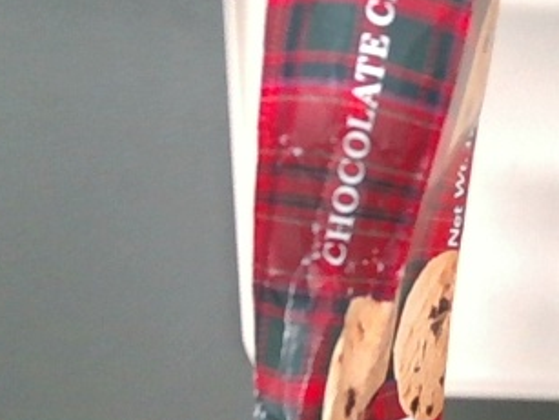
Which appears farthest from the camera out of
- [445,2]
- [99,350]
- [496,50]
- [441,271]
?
[99,350]

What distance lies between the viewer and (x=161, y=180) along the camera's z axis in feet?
1.195

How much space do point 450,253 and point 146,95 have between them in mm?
246

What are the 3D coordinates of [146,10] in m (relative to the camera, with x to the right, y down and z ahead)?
(-0.061, -0.095, 0.349)

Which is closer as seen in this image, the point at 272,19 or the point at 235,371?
the point at 272,19

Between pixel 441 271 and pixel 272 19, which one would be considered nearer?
pixel 272 19

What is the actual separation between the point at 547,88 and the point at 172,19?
0.586 ft

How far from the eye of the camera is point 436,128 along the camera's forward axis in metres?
0.107

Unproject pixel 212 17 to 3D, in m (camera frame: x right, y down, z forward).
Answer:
(-0.030, -0.091, 0.342)

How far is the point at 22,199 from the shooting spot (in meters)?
0.384

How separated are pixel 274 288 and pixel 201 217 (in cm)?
25.8

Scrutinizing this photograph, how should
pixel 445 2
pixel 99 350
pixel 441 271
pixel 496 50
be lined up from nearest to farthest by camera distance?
pixel 445 2 < pixel 441 271 < pixel 496 50 < pixel 99 350

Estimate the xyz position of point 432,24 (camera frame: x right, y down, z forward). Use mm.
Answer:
(23, -27, 102)

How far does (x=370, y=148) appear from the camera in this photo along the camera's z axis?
0.342ft

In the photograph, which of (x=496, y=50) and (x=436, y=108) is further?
(x=496, y=50)

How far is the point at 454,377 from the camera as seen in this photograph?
350mm

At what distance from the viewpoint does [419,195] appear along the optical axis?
0.357 ft

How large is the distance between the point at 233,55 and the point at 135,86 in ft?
0.171

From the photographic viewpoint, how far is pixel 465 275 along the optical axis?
33.8cm

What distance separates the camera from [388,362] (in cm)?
13.1

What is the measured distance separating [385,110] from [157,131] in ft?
0.877

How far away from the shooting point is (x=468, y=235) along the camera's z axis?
1.092 feet

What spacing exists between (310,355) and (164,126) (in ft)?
0.869
